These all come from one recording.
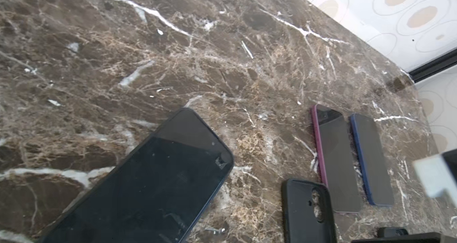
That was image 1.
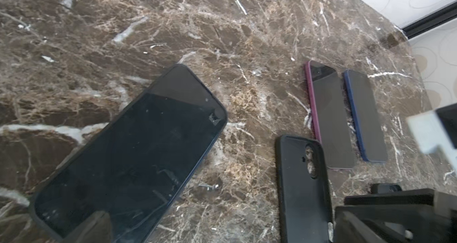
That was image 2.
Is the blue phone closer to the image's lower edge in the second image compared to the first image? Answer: no
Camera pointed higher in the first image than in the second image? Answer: yes
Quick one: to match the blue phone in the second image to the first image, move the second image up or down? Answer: down
